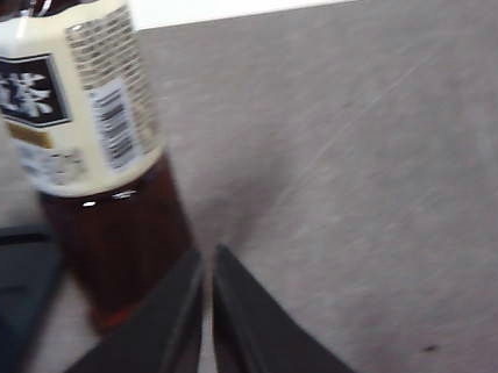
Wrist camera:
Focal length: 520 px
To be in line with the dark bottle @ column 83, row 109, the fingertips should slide 4.4 centimeters to the left.
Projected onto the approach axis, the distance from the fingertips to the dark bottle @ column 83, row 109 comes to 7.2 centimeters.
